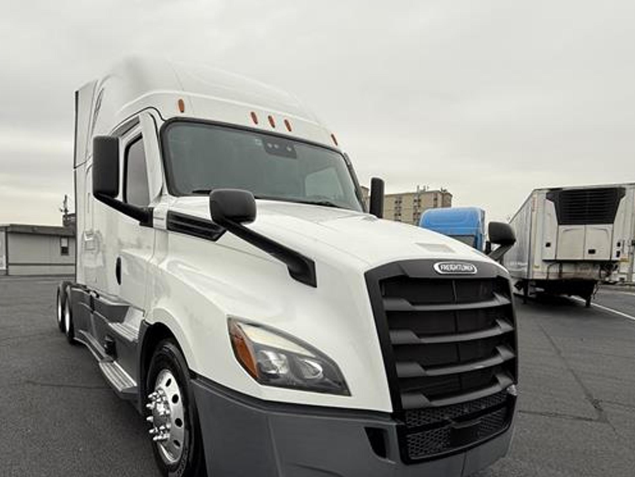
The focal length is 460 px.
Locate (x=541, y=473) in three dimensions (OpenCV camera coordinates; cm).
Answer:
(160, 172, 345)

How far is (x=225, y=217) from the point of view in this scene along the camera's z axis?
2.43 metres

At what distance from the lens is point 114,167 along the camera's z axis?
3.32m

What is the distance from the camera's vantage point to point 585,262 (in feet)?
46.3

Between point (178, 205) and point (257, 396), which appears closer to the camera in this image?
point (257, 396)

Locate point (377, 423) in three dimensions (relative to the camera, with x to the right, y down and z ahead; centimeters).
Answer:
(26, 84, 207)

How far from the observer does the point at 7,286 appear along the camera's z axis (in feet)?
61.8

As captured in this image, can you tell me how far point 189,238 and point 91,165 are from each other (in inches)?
110

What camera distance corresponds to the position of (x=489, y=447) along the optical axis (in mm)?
2528

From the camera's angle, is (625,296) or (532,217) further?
(625,296)

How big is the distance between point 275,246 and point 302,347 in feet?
1.83

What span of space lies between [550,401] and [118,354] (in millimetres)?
4693

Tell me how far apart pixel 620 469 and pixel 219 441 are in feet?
10.7

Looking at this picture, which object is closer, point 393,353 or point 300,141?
point 393,353

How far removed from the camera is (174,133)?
357 cm

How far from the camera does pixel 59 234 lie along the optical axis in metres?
33.5

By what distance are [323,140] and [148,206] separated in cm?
198

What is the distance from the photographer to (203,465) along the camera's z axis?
95.9 inches

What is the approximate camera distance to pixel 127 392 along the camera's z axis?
3.26m

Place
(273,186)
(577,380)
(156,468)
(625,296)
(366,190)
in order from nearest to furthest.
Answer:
(156,468), (273,186), (366,190), (577,380), (625,296)

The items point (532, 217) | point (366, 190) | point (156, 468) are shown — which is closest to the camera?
point (156, 468)

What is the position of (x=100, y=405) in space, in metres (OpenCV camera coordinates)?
(-2.17, 1.66, 4.14)

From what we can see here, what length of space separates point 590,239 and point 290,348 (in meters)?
13.8
